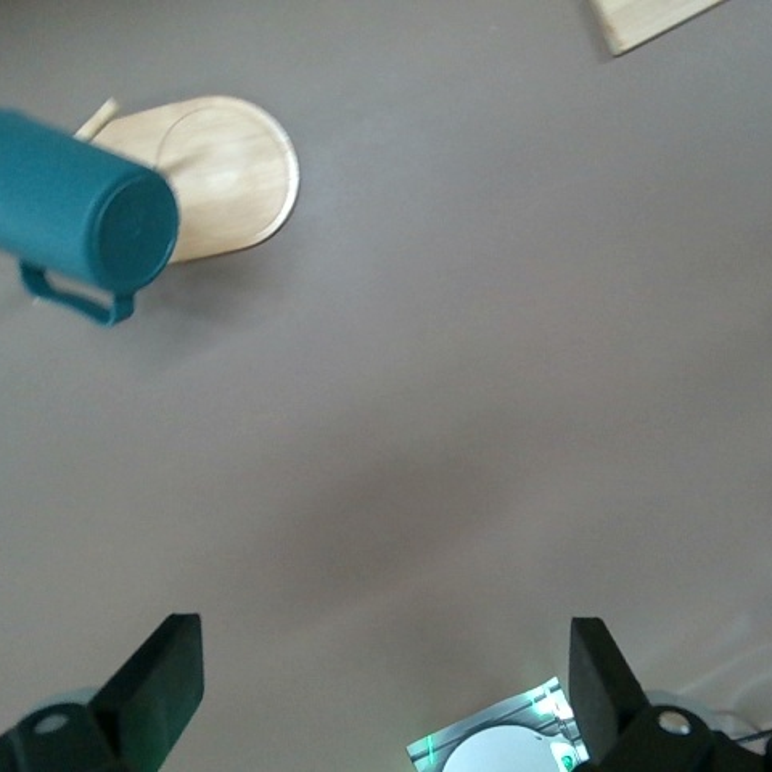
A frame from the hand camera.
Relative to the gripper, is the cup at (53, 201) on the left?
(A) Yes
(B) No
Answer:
A
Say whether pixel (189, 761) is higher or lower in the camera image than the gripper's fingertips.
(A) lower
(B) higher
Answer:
A
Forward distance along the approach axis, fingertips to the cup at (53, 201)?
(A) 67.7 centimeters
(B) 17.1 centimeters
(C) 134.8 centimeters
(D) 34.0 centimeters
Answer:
B
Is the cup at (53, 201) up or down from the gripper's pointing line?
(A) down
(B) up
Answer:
B
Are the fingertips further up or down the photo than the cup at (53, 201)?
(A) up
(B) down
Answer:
B
